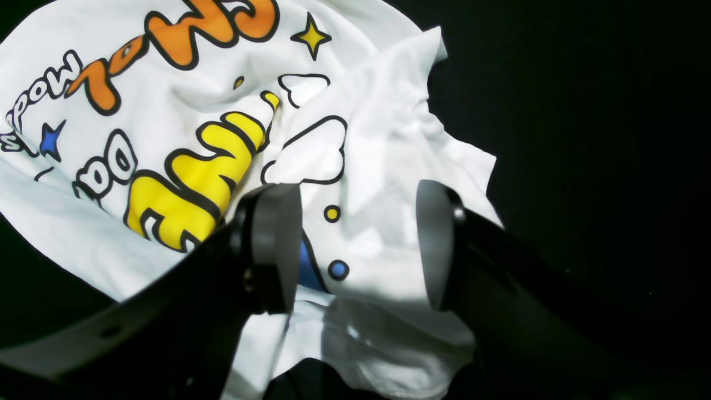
**Report the depth value at the point at 149,193. (in m)**
0.170 metres

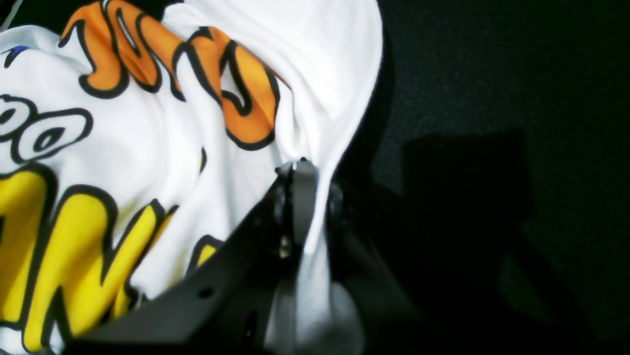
**Report the depth value at the point at 627,243. (in m)**
0.077 metres

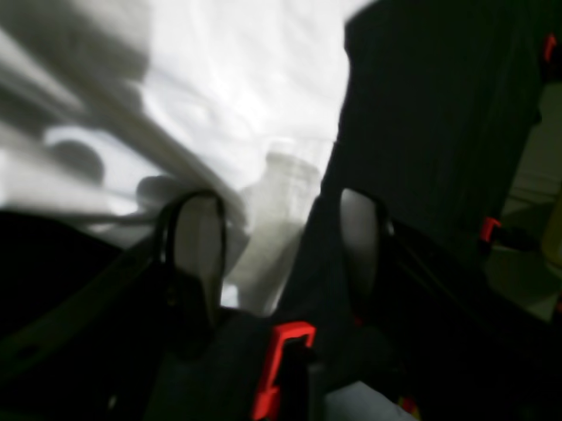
**Report the depth value at the point at 356,342. (in m)**
0.250 metres

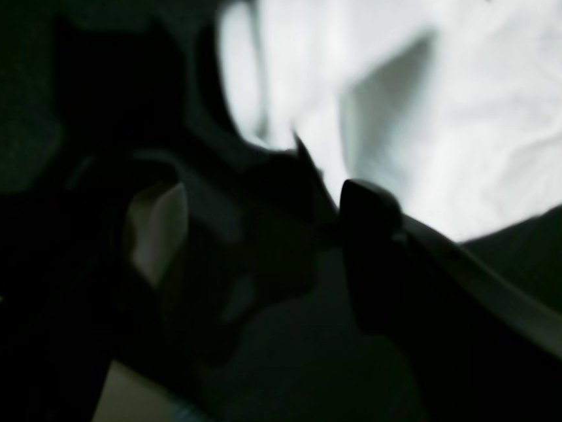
**Report the depth value at the point at 21,87. (in m)**
0.122 metres

